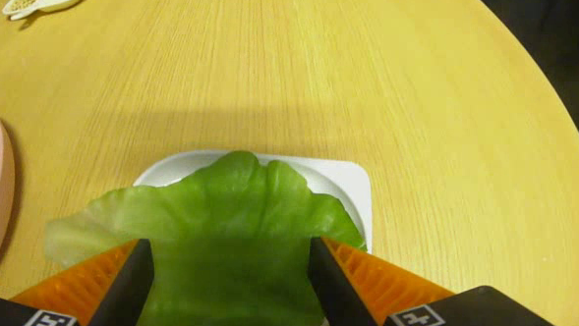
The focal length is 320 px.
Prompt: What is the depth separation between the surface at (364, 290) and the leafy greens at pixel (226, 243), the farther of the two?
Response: about 4cm

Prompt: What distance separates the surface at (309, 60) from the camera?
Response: about 26cm

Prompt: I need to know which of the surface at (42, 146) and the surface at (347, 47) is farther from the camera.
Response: the surface at (347, 47)

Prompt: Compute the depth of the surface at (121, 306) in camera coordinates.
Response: about 9cm

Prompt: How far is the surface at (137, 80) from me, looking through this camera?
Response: about 24cm

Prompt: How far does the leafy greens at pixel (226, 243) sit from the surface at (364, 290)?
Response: about 7cm

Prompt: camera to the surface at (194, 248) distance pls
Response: about 15cm

